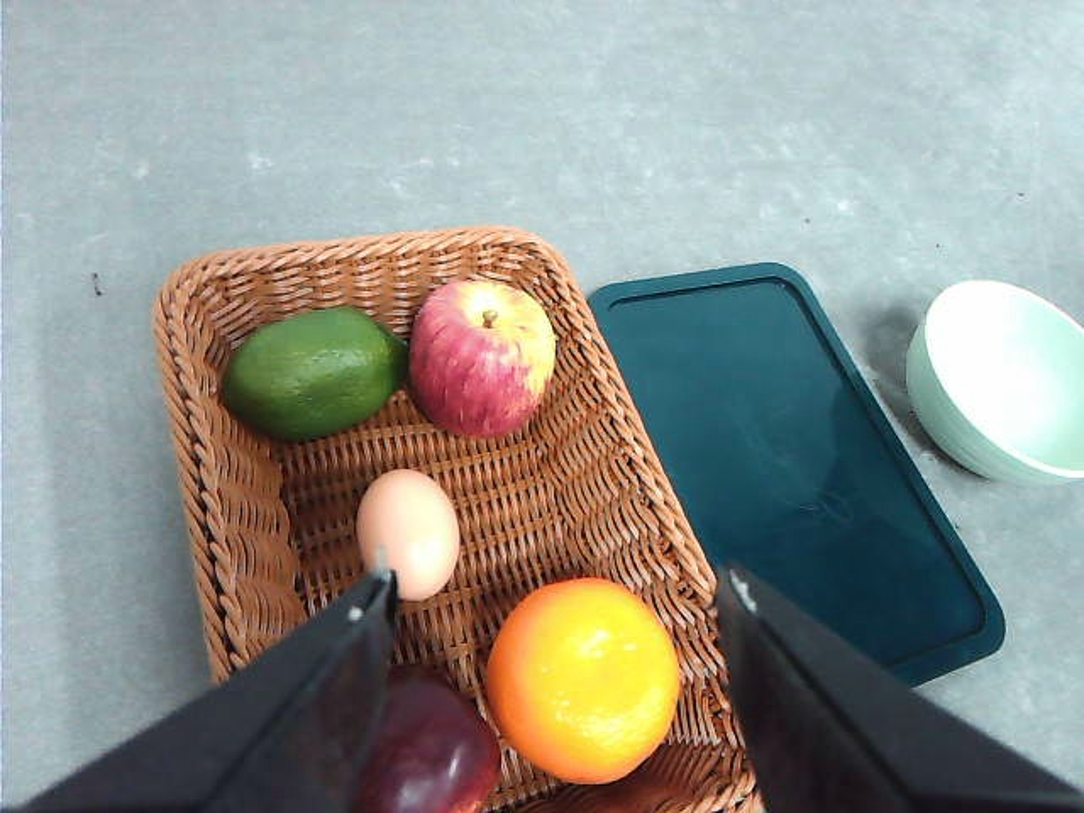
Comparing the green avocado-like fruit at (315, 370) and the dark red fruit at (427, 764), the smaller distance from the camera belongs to the dark red fruit.
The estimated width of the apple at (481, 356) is 69 millimetres.
